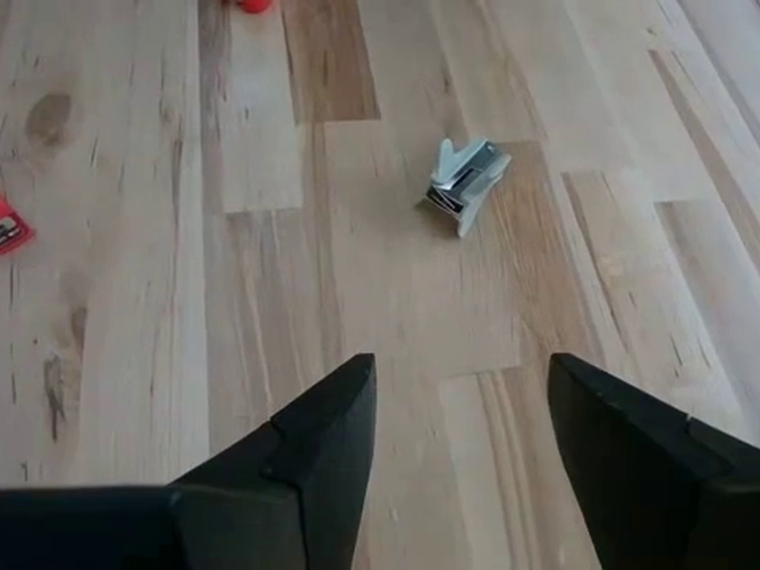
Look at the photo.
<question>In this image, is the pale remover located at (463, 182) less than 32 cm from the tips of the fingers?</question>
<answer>yes</answer>
